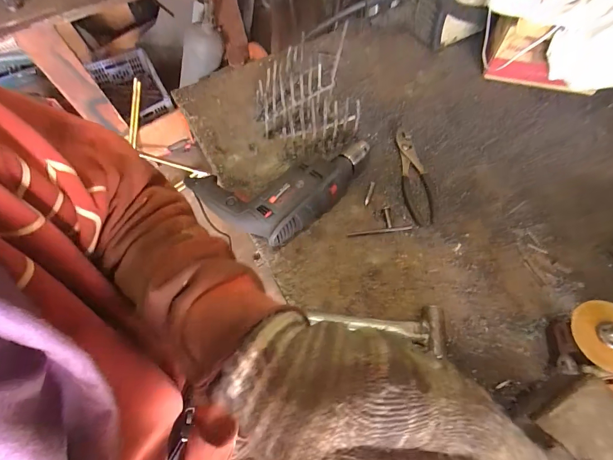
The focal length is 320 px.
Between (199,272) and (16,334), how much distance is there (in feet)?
0.321

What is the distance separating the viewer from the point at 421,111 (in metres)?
0.633

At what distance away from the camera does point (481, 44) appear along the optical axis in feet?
2.183

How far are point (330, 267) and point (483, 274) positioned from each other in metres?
0.238

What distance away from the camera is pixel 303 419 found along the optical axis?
0.513 feet

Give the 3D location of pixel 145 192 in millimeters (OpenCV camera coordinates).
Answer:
(-140, -32, 280)

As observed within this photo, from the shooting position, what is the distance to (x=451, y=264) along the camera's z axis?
510 millimetres

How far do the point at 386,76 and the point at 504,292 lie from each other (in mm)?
535

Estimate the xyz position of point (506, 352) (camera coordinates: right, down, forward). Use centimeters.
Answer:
(27.4, 16.8, 44.1)

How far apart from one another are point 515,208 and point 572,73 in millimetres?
239

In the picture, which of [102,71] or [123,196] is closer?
[123,196]

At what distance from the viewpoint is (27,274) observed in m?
0.178

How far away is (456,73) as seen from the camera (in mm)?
684

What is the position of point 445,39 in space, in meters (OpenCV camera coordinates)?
(0.287, -0.395, 0.667)

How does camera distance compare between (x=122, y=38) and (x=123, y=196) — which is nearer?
(x=123, y=196)

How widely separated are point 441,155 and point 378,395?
0.541 m

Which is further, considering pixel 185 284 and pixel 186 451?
pixel 186 451

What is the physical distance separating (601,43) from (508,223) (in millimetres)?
309

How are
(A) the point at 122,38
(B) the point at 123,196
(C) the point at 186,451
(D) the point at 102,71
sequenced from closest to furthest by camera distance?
(B) the point at 123,196 → (C) the point at 186,451 → (D) the point at 102,71 → (A) the point at 122,38

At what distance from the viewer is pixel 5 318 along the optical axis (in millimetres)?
139

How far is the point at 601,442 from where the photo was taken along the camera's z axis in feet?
0.928

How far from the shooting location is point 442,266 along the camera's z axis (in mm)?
510

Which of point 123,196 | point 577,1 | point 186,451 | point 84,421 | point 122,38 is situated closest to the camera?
point 84,421
